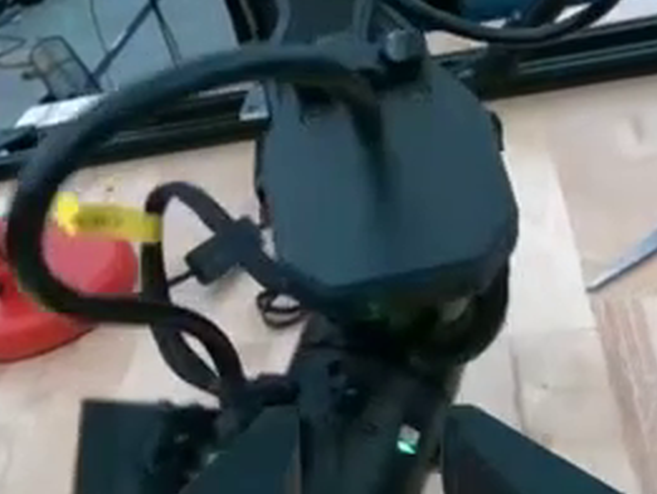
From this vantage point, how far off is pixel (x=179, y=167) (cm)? about 71.8 cm
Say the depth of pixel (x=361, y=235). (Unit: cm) about 19.5 cm
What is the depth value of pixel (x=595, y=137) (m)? about 0.609 m
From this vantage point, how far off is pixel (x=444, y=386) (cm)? about 26.1 cm
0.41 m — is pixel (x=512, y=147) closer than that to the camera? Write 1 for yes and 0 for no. 0
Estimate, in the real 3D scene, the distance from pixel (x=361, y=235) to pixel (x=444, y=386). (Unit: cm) about 8.7 cm
